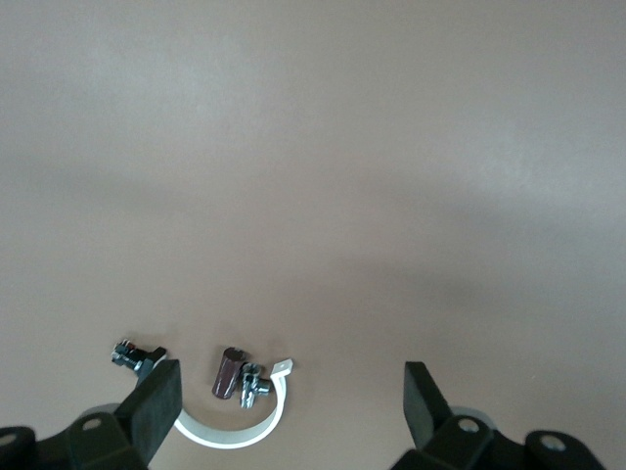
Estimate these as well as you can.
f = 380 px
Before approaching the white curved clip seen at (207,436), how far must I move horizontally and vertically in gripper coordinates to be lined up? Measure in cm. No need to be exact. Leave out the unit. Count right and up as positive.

-14, -24

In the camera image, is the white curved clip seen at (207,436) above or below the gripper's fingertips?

below

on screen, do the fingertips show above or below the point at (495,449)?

above

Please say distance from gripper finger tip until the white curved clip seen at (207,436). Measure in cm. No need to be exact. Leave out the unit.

43

